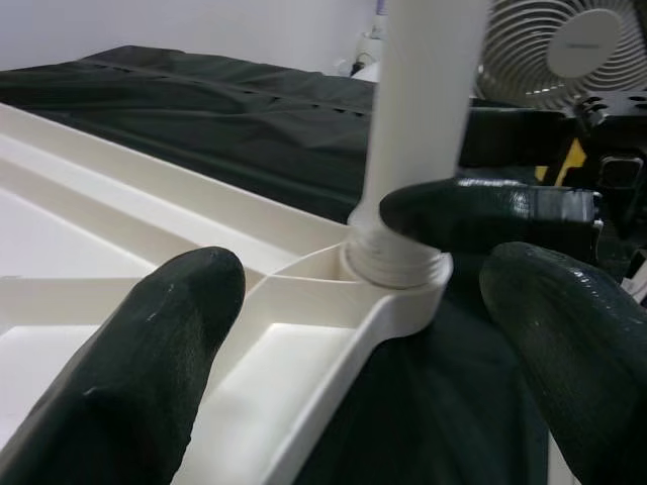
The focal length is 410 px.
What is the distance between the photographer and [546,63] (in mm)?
556

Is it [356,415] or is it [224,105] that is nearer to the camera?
[356,415]

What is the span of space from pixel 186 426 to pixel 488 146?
0.182 m

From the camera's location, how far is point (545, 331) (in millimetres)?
75

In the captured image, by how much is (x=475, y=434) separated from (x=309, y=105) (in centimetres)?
37.2

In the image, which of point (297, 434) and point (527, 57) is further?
point (527, 57)

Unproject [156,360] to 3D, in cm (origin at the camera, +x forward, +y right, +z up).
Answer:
(6.1, -2.6, -1.7)

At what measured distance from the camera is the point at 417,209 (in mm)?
158

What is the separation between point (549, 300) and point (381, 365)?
0.126 metres

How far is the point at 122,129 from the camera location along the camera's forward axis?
0.371 meters

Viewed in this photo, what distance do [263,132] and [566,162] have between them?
260 mm

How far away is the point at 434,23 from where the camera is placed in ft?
0.455

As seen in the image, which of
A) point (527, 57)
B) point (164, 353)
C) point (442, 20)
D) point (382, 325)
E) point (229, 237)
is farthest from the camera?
point (527, 57)

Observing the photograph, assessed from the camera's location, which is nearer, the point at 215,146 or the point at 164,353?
the point at 164,353

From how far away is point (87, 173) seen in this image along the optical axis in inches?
12.04

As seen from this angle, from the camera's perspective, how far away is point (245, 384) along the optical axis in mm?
176

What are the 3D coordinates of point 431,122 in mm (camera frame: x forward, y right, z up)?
(155, 38, 47)

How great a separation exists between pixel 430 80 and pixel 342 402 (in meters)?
0.133

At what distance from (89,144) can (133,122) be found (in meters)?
0.083

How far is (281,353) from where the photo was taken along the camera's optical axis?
189 millimetres

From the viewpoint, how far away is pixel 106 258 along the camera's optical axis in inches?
9.41

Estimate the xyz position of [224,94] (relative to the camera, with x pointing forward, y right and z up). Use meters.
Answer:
(0.444, -0.115, 0.166)

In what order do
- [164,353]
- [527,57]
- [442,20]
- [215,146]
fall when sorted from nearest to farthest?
1. [164,353]
2. [442,20]
3. [215,146]
4. [527,57]
